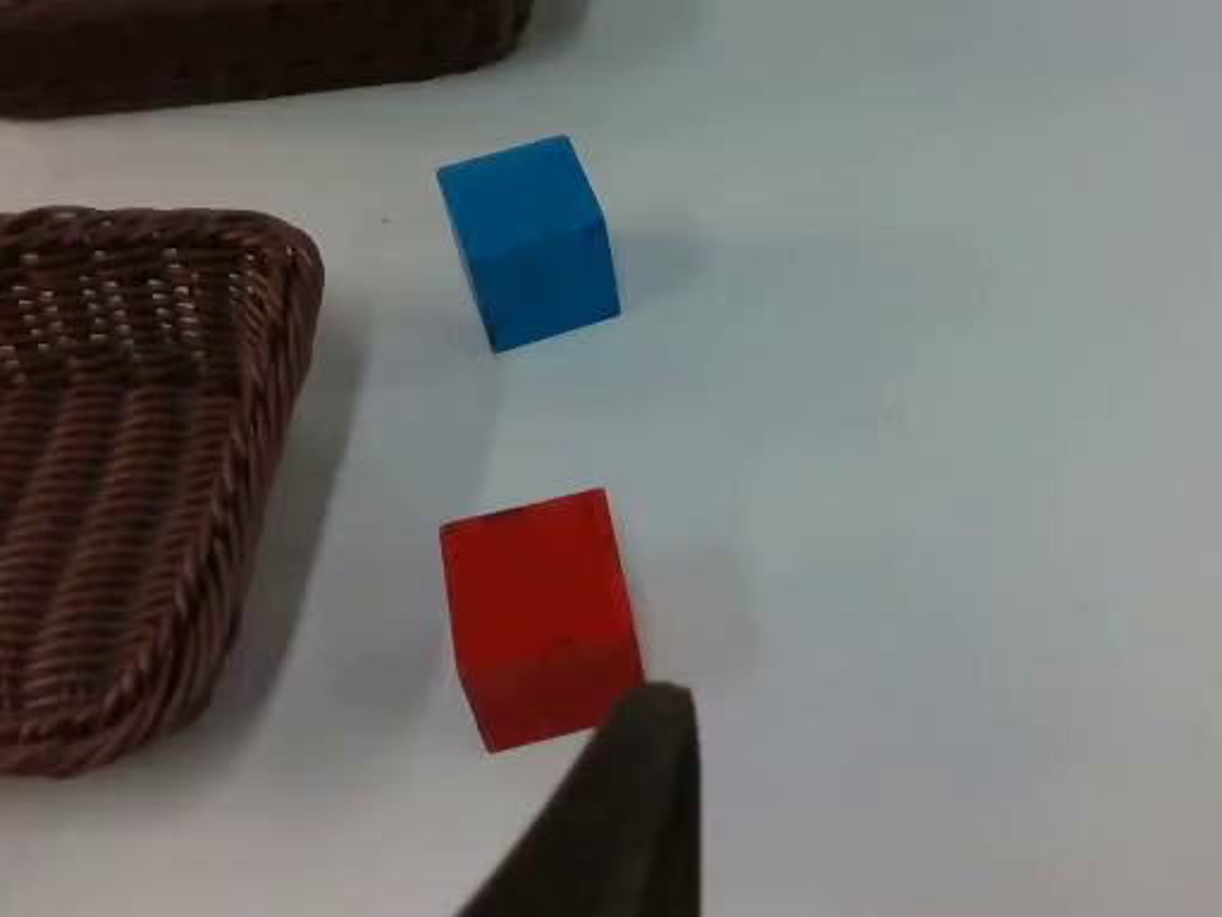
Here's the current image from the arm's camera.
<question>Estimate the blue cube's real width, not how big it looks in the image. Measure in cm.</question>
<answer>4.7 cm</answer>
